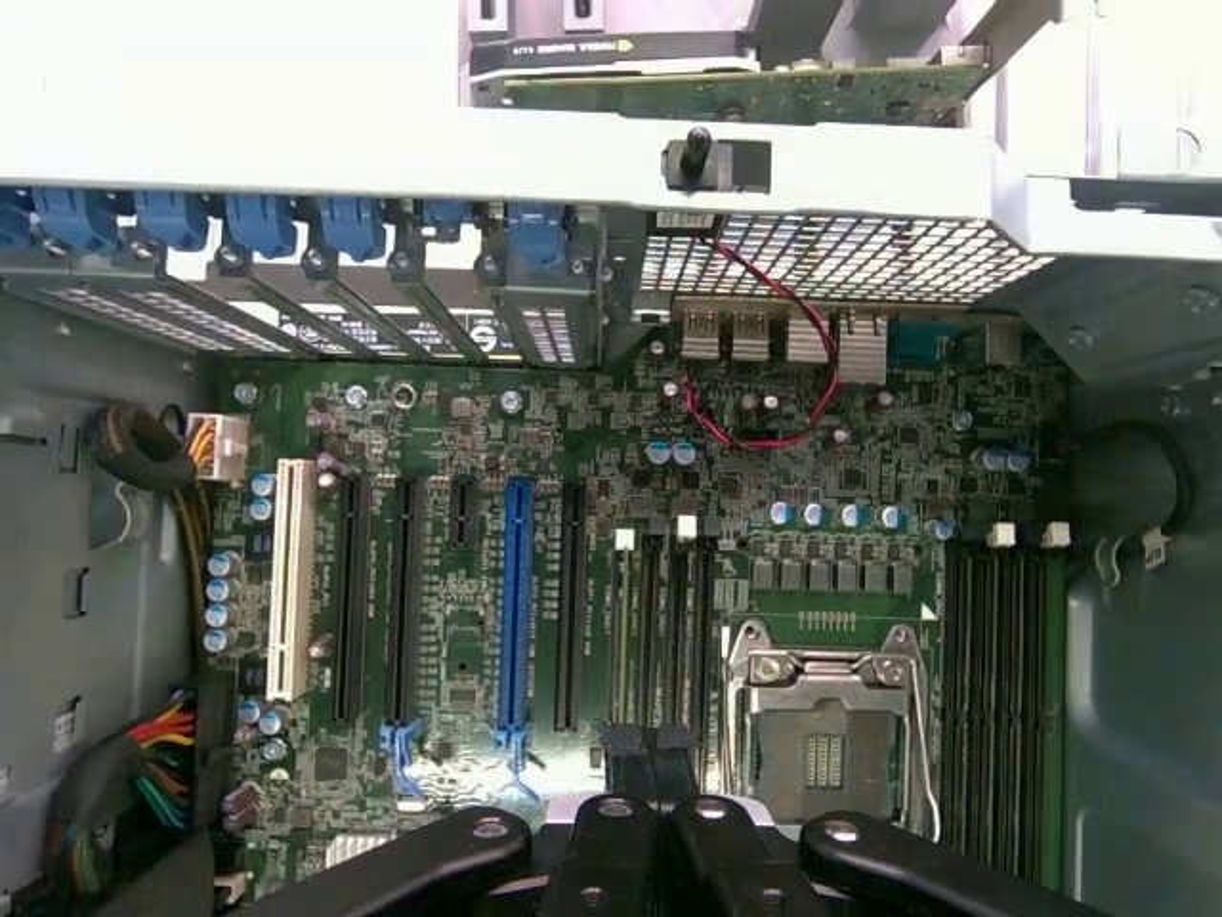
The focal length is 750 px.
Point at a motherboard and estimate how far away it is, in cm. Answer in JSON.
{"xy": [482, 564], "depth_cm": 28.2}
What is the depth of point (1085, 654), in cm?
27.8
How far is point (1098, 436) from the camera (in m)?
0.260
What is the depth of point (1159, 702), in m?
0.241
